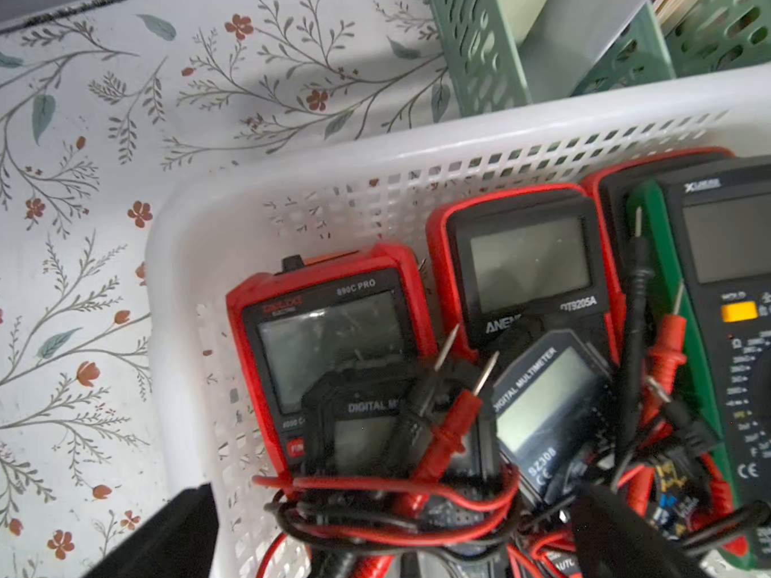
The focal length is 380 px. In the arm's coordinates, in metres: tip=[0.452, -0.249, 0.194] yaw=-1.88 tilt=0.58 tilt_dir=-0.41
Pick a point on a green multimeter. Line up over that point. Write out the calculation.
Green multimeter: at (743, 223)
Spot straight below the gripper: (383, 471)
Gap right in the image ≈ 0.173 m
Gap up in the image ≈ 0.088 m
Image right, in the arm's axes = (cos(yaw), sin(yaw)) = (cos(-1.88), sin(-1.88)) = (-0.304, -0.953)
Image up, in the arm's axes = (-sin(yaw), cos(yaw)) = (0.953, -0.304)
Move = gap right * image right + gap up * image up = 0.173 * (-0.304, -0.953) + 0.088 * (0.953, -0.304) = (0.031, -0.192) m
Goal = tip + move = (0.452, -0.249) + (0.031, -0.192) = (0.483, -0.441) m
Distance to move = sqrt(0.031^2 + (-0.192)^2) = 0.194 m
Already lined up (within 0.02 m)? 0.194 >= 0.02, so no
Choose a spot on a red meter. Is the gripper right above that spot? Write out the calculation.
Red meter: at (338, 312)
Spot straight below the gripper: (383, 471)
Gap right in the image ≈ -0.016 m
Gap up in the image ≈ 0.048 m
Image right, in the arm's axes = (cos(yaw), sin(yaw)) = (cos(-1.88), sin(-1.88)) = (-0.304, -0.953)
Image up, in the arm's axes = (-sin(yaw), cos(yaw)) = (0.953, -0.304)
Move = gap right * image right + gap up * image up = -0.016 * (-0.304, -0.953) + 0.048 * (0.953, -0.304) = (0.051, 0.001) m
Goal = tip + move = (0.452, -0.249) + (0.051, 0.001) = (0.503, -0.248) m
Distance to move = sqrt(0.051^2 + 0.001^2) = 0.051 m
Lined up (within 0.02 m)? 0.051 >= 0.02, so no
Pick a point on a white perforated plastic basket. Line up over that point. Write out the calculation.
White perforated plastic basket: at (330, 199)
Spot straight below the gripper: (383, 471)
Gap right in the image ≈ -0.023 m
Gap up in the image ≈ 0.102 m
Image right, in the arm's axes = (cos(yaw), sin(yaw)) = (cos(-1.88), sin(-1.88)) = (-0.304, -0.953)
Image up, in the arm's axes = (-sin(yaw), cos(yaw)) = (0.953, -0.304)
Move = gap right * image right + gap up * image up = -0.023 * (-0.304, -0.953) + 0.102 * (0.953, -0.304) = (0.104, -0.009) m
Goal = tip + move = (0.452, -0.249) + (0.104, -0.009) = (0.556, -0.258) m
Distance to move = sqrt(0.104^2 + (-0.009)^2) = 0.104 m
Already lined up (within 0.02 m)? 0.104 >= 0.02, so no
